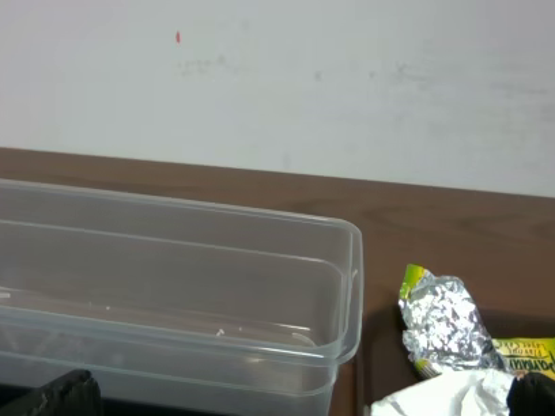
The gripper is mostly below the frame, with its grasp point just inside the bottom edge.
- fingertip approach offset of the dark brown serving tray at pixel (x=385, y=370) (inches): 6.8
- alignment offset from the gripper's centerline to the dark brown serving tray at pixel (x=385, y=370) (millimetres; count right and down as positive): (+58, +152)
